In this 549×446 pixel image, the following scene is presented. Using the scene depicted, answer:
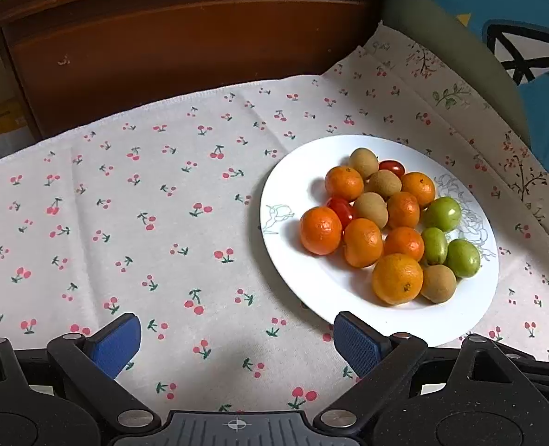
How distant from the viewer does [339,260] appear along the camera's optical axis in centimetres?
24.8

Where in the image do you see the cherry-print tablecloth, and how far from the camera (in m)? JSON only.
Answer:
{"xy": [126, 210], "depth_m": 0.261}

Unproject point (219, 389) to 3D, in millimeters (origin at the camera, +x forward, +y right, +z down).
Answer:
(188, -31, 99)

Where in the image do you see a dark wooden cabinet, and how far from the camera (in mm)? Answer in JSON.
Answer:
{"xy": [190, 29], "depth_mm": 329}

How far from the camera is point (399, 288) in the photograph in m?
0.210

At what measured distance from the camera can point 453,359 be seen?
83 millimetres

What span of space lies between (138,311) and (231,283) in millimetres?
66

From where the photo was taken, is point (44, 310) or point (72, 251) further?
point (72, 251)

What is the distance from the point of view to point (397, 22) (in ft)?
1.205

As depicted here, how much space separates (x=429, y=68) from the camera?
0.327 meters

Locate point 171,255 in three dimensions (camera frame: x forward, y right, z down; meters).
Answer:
(0.242, -0.075, 0.023)

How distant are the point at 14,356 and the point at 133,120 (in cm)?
30.8

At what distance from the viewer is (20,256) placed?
0.731 ft

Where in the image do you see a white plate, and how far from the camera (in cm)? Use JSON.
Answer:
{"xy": [311, 279], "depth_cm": 22.8}

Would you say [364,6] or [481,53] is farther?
[364,6]

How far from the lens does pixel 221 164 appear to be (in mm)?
303

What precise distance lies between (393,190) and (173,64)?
0.905 ft

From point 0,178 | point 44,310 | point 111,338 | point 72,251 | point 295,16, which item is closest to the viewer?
point 111,338

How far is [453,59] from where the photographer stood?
306 millimetres

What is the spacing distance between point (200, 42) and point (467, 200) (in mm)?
324
